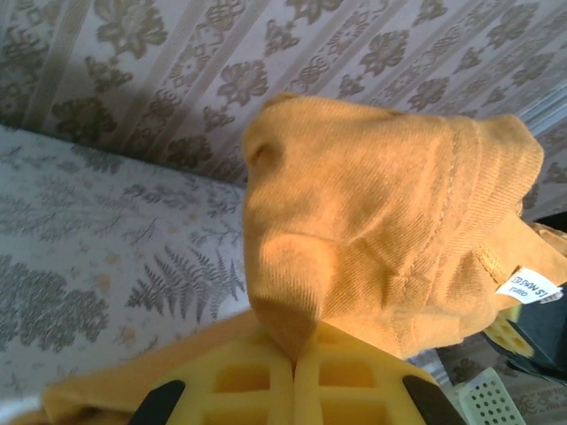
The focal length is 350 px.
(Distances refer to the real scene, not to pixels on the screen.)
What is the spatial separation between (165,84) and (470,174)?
0.399 meters

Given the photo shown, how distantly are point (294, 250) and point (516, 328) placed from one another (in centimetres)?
21.5

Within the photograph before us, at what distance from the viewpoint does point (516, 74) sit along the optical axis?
582 millimetres

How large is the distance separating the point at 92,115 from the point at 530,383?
2.788 feet

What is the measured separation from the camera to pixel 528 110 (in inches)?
27.13

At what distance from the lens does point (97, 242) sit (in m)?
0.359

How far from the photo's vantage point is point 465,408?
667 mm

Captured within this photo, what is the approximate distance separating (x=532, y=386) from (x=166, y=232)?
713mm

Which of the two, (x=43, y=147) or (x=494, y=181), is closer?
(x=494, y=181)

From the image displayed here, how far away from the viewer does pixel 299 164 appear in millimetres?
73

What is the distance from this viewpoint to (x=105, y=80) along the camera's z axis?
0.376 meters

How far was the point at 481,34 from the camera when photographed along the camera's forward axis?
0.481m

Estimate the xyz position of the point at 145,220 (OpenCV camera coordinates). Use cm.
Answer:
(-17.0, 0.9, 41.5)

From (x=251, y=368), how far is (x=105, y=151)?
0.435m

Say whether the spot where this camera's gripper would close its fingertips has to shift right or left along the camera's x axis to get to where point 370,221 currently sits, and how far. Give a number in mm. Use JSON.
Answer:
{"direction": "right", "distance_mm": 17}

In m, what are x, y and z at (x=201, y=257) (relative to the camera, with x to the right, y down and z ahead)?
(-0.109, 0.056, 0.442)

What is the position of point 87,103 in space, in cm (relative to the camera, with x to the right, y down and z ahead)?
(-22.8, -12.6, 39.1)

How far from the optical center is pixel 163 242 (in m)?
0.415

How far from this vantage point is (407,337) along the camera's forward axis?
0.112 metres

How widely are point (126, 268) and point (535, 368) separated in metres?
0.370

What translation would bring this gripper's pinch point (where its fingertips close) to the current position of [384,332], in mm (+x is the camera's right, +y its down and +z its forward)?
(28, 3, 12)

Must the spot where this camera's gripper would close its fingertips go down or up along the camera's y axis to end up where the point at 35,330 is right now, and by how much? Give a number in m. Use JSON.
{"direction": "down", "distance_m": 0.063}

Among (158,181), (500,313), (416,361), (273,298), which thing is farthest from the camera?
(416,361)

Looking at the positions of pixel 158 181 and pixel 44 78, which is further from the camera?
pixel 158 181

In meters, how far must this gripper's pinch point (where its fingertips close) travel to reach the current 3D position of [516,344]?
0.215

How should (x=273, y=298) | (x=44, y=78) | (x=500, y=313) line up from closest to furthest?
(x=273, y=298) → (x=500, y=313) → (x=44, y=78)

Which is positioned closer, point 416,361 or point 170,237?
point 170,237
